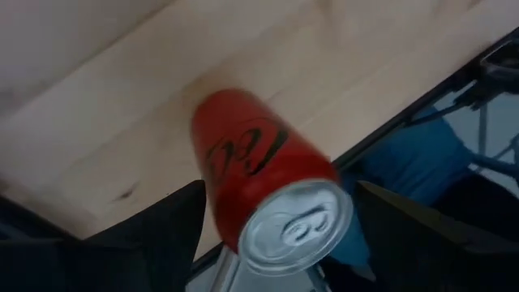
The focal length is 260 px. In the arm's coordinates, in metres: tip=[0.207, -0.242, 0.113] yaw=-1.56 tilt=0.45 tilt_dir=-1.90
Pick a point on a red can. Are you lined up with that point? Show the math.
Red can: pixel (259, 178)
Spot straight below the gripper: (272, 178)
Error right in the image ≈ -0.005 m
Error up in the image ≈ -0.001 m
Image right, in the arm's axes = (cos(yaw), sin(yaw)) = (cos(-1.56), sin(-1.56)) = (0.011, -1.000)
Image up, in the arm's axes = (-sin(yaw), cos(yaw)) = (1.000, 0.011)
Move = error right · image right + error up · image up = -0.005 · (0.011, -1.000) + (-0.001) · (1.000, 0.011) = (-0.001, 0.005) m
Goal = tip + move = (0.207, -0.242) + (-0.001, 0.005) = (0.206, -0.237) m
Length of the move = √((-0.001)² + 0.005²) = 0.005 m
Lined up (within 0.02 m)? 0.005 < 0.02, so yes
